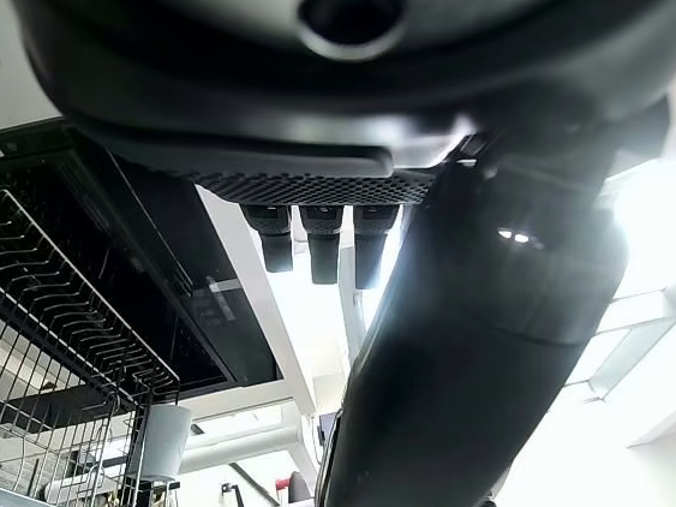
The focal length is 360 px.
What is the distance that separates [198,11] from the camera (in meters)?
0.047

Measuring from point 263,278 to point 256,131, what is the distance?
510 millimetres

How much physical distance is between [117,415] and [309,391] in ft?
1.278

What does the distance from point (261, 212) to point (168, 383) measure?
716mm

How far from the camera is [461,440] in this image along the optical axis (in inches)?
2.55

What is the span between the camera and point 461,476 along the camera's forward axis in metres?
0.068

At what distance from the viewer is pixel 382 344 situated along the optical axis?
0.069 metres

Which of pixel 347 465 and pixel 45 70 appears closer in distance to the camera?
pixel 45 70

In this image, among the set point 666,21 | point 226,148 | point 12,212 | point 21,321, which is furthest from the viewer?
point 21,321

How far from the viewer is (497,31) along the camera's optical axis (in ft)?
0.145

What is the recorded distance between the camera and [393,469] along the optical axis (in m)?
0.071

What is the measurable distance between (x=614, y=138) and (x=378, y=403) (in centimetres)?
5.8

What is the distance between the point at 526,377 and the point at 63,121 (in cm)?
47.3

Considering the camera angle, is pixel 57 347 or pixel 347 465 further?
pixel 57 347

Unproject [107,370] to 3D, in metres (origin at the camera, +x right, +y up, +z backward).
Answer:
(-0.412, -0.211, -0.655)

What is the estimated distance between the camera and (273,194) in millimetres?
97

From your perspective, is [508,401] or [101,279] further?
[101,279]

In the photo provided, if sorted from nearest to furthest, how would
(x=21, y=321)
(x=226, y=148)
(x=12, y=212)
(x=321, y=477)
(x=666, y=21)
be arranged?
(x=666, y=21) → (x=226, y=148) → (x=321, y=477) → (x=12, y=212) → (x=21, y=321)

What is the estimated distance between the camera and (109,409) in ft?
2.351

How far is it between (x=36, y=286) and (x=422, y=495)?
0.608 meters

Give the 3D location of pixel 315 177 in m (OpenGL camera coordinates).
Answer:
(-0.005, 0.017, -0.081)

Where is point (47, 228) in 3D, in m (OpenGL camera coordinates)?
(-0.351, 0.029, -0.455)

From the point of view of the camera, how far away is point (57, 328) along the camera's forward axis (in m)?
0.563
